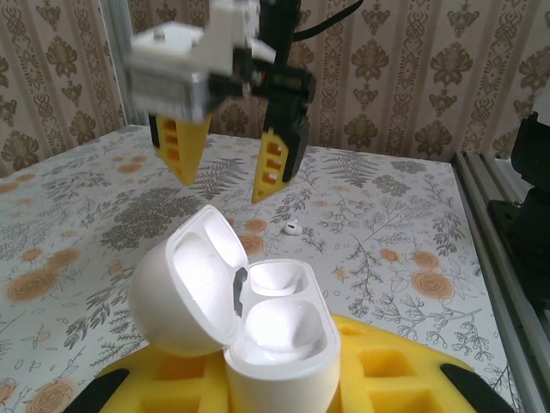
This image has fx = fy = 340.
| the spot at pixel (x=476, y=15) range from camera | 22 inches |
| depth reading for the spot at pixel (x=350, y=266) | 14 inches |
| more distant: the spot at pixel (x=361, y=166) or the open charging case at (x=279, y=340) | The spot at pixel (x=361, y=166) |
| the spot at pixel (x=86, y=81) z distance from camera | 27 inches |
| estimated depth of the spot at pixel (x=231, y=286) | 3 inches |
